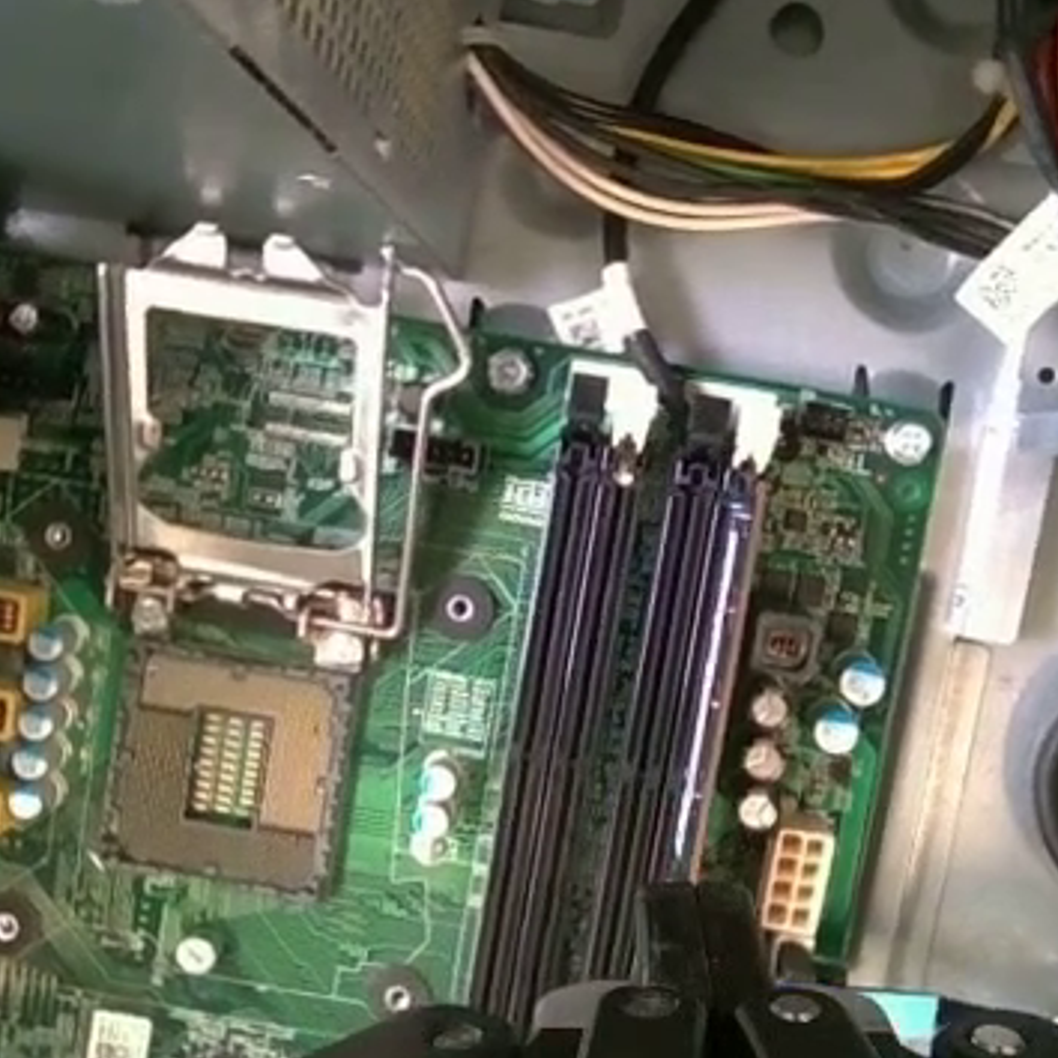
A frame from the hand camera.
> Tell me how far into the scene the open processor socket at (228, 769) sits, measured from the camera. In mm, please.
218 millimetres
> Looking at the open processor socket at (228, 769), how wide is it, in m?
0.042 metres
